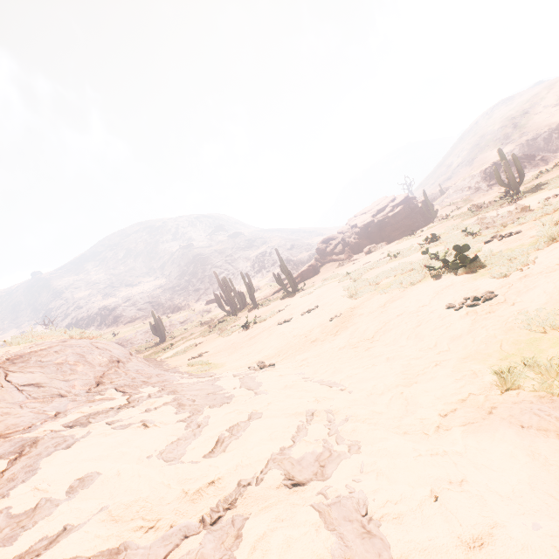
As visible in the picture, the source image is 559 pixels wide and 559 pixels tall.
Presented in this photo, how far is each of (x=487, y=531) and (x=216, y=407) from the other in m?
2.18

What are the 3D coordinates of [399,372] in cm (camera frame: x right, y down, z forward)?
(136, 105, 317)

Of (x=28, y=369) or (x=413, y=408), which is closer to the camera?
(x=413, y=408)

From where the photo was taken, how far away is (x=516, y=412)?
1.91 metres

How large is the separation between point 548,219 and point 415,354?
5.94 m

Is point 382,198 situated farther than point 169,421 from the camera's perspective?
Yes

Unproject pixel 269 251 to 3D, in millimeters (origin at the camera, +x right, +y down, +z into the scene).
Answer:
(-2439, -6894, 67875)

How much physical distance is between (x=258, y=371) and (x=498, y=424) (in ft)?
11.1

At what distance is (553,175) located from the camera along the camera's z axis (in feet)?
62.1

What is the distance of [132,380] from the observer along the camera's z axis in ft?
12.9

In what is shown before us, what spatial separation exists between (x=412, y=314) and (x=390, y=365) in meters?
2.07

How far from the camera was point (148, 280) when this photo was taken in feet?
260

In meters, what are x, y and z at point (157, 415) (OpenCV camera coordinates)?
(-1.09, 1.22, 2.51)

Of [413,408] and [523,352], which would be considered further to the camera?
[523,352]

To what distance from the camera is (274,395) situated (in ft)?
10.0

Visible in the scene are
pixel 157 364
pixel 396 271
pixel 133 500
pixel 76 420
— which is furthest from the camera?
pixel 157 364

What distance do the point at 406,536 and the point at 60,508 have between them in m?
1.59

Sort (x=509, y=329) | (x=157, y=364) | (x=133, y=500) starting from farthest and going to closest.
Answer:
(x=157, y=364)
(x=509, y=329)
(x=133, y=500)

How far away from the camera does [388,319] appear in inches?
218

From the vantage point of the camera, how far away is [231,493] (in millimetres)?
1421

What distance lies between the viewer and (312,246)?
68375mm

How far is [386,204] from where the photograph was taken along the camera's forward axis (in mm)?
30844

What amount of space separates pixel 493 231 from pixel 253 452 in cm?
1081
